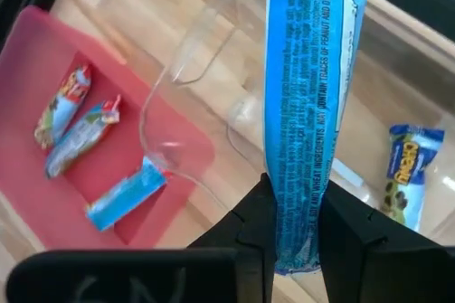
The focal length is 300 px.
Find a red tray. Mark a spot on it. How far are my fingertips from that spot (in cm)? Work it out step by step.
Where the fingertips would meet: at (300, 188), depth ≈ 10.9 cm
Red tray: at (47, 48), depth ≈ 34.7 cm
Ahead = object depth - fingertip depth = 34.7 - 10.9 = 23.8 cm
Right of the fingertips ≈ -27.7 cm
Down from the fingertips ≈ -12.5 cm
Total distance = √(ahead² + right² + down²) = √(23.8² + (-27.7)² + (-12.5)²) = 38.6 cm
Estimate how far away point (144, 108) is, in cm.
33.2
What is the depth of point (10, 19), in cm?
39.4
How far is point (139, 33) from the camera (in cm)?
33.8
